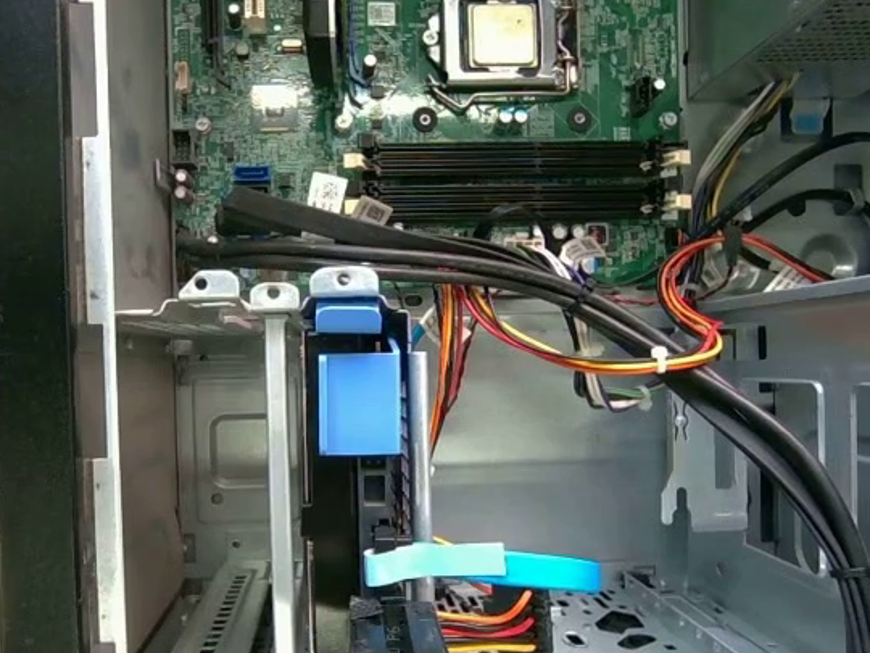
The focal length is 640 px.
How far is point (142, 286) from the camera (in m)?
0.247
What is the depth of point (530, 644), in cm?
17.6
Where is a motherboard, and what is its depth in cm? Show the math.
Position in the image: (453, 102)
Edges: (173, 132), (679, 132)
Size in pixels = 679 − 173 = 506 px
True size ≈ 24.1 cm
Depth = focal length × true size ÷ size in pixels = 640 × 24.1 ÷ 506 = 30.5 cm
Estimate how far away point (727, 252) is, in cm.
27.0
